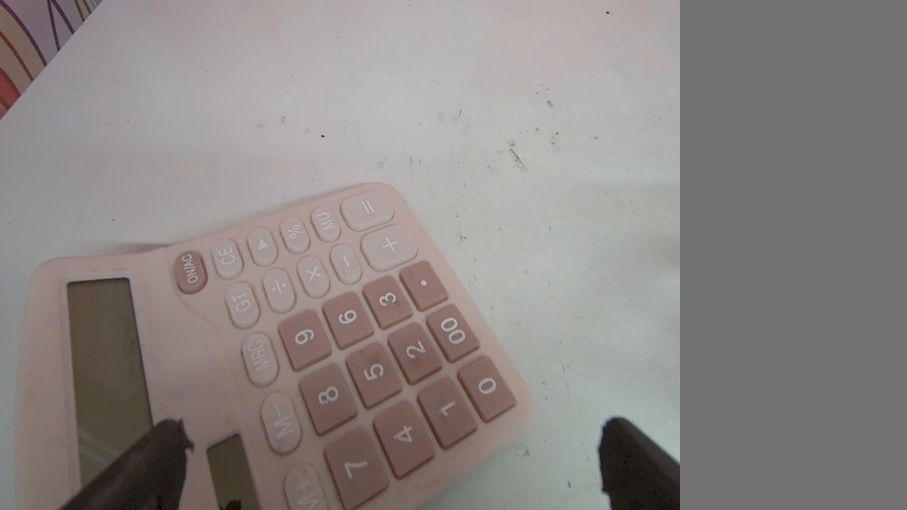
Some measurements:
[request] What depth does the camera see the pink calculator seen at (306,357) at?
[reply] Depth: 15.5 cm.
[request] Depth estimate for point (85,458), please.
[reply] 13.3 cm from the camera.
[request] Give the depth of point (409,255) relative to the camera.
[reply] Estimated at 18.1 cm.
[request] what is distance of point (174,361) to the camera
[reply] 15.4 cm, roughly.
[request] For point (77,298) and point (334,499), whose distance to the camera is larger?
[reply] Looks like point (77,298).
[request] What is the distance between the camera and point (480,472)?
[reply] Roughly 15.1 cm.
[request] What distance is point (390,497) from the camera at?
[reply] 13.4 cm, roughly.
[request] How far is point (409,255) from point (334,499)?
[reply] About 8.7 cm.
